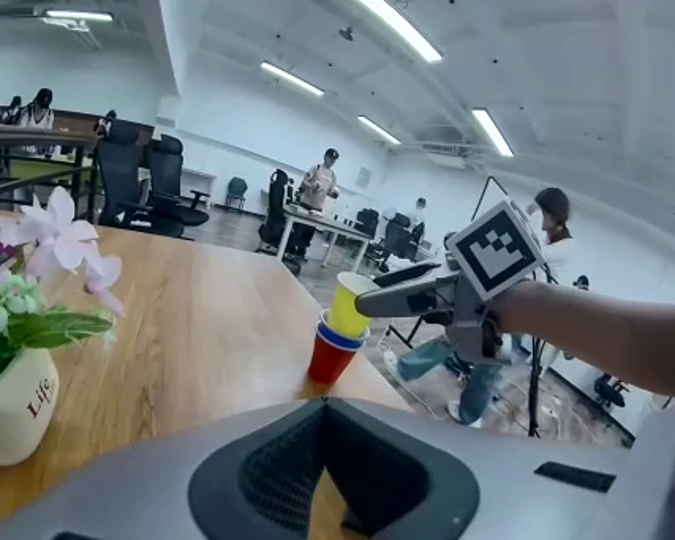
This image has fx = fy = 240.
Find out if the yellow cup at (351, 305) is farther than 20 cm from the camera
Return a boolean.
True
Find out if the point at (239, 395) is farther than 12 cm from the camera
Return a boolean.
True
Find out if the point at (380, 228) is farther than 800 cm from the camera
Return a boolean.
False
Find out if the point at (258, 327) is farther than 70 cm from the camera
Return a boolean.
False
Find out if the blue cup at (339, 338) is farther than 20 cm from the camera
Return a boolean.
True
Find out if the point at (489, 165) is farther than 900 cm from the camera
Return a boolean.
False
